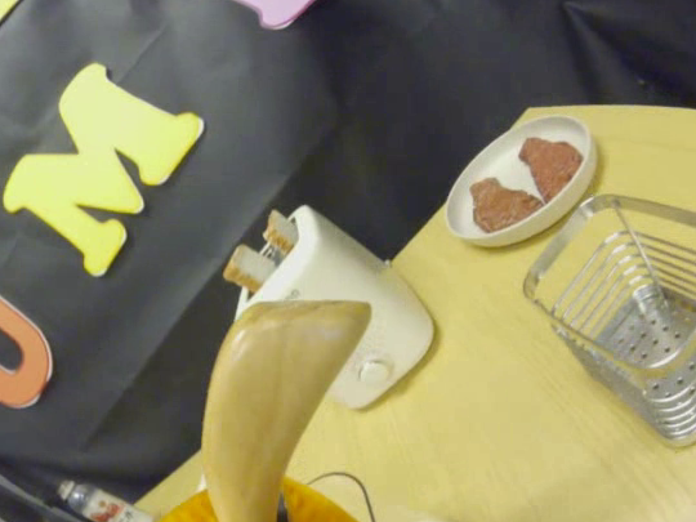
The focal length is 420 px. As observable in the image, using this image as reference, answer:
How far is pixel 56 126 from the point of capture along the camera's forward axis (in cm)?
59.8

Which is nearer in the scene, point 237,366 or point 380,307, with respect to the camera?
point 237,366

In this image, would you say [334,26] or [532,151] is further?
[334,26]

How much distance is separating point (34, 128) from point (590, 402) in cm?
91.6

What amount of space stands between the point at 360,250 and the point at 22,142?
68.5 centimetres

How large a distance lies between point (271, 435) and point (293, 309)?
0.032 m

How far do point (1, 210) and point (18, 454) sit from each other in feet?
2.251

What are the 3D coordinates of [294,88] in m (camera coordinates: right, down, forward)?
(-0.071, -0.332, 0.645)

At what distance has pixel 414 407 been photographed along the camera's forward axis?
1.193 ft

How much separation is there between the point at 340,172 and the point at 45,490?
1127 millimetres

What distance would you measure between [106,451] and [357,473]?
2.353 feet

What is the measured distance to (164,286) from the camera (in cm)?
68.5

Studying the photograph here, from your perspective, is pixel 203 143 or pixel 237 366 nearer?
pixel 237 366

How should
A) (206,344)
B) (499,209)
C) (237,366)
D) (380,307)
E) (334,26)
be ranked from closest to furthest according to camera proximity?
(237,366) → (380,307) → (499,209) → (334,26) → (206,344)

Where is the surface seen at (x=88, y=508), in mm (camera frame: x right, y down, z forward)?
(-382, 433, 440)

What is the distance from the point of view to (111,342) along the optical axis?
0.684 metres

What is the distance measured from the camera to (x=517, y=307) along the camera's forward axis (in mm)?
357

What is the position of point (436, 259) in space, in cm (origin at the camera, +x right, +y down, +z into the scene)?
(11.7, -0.4, 54.3)

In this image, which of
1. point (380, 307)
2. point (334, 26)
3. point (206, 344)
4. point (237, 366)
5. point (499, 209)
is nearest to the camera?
point (237, 366)

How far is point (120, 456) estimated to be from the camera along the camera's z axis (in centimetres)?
73.4

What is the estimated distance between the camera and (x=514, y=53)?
672 mm

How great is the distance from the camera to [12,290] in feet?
2.064

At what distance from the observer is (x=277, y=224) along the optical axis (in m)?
0.469
